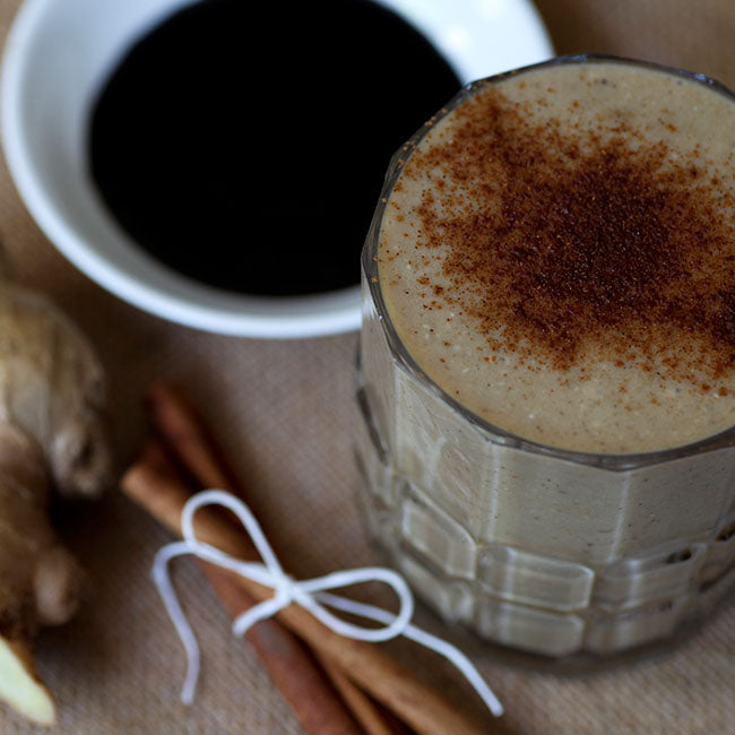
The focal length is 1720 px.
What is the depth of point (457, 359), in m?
0.277
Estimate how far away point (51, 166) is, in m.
0.357
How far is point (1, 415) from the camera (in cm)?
33.5
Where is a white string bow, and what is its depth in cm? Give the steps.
Position in the image: (295, 595)
Edge pixels: (156, 554), (502, 707)
Size in pixels = sqrt((502 - 156)**2 + (707 - 554)**2) = 378 px
Actual size ~ 7.5 cm
Distance from the camera = focal length * actual size / size in pixels = 1720 * 7.5 / 378 = 34.1 cm
